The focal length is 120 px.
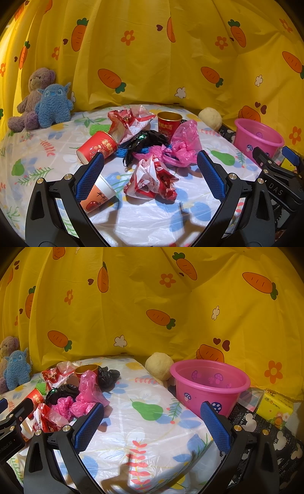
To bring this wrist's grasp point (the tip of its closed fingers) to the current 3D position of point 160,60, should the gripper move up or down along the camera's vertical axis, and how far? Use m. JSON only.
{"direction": "up", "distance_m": 0.296}

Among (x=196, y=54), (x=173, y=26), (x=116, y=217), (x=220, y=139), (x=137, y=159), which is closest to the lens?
(x=116, y=217)

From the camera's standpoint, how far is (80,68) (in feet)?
1.289

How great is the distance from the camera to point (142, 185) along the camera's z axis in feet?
0.526

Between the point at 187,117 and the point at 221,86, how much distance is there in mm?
363

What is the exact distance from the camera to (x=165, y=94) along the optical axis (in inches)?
21.50

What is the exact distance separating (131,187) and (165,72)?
18.18 inches

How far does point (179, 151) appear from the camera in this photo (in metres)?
0.228

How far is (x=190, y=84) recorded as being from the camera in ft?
1.838

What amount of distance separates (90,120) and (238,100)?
2.655 ft

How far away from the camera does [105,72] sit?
511 mm

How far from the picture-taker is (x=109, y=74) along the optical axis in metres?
0.524

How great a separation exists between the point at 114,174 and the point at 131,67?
1.517ft

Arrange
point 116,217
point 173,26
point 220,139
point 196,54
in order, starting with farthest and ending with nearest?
1. point 196,54
2. point 173,26
3. point 220,139
4. point 116,217

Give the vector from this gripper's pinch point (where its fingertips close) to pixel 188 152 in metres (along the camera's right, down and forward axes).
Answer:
(0.078, 0.030, 0.092)

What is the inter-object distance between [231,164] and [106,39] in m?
0.707

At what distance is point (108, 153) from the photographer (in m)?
0.248

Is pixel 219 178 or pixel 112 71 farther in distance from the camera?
pixel 112 71

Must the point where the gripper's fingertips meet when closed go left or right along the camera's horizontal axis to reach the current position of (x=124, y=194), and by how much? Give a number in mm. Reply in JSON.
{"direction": "left", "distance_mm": 48}

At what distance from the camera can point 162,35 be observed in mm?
388

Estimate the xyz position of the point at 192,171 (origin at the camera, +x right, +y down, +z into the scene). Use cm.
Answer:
(9.9, 11.9, 24.2)

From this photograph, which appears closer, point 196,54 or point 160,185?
point 160,185

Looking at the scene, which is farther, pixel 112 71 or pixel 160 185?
pixel 112 71

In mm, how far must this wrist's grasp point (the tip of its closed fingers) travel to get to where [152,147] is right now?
114

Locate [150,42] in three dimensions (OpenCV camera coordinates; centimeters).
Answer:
(0.2, -33.7, 41.5)

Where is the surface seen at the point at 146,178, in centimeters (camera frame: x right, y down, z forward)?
(-0.6, 8.6, 15.9)

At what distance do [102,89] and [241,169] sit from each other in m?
0.656
